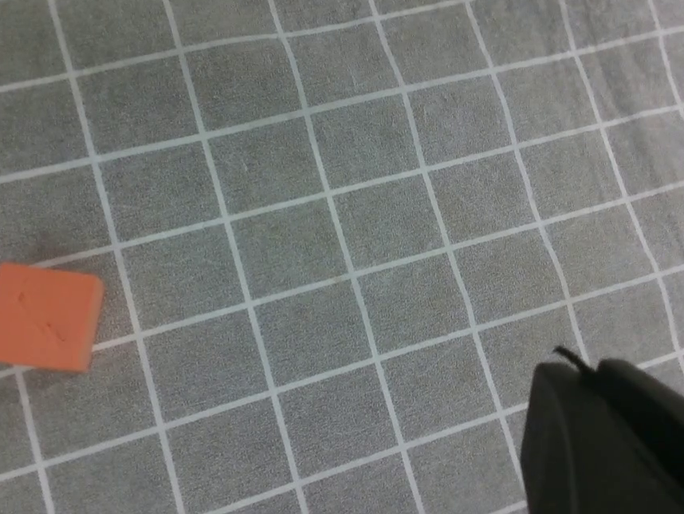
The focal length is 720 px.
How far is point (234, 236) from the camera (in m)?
0.320
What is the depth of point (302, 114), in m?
0.335
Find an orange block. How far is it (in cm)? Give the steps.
Pixel: (42, 318)
Edges: (34, 368), (50, 269)
Apparent size = sqrt((50 - 34)^2 + (368 - 269)^2) = 100 px
True size: about 3.7 cm
Distance = focal length * true size / apparent size = 720 * 3.7 / 100 = 26.6 cm
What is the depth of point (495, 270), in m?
0.344
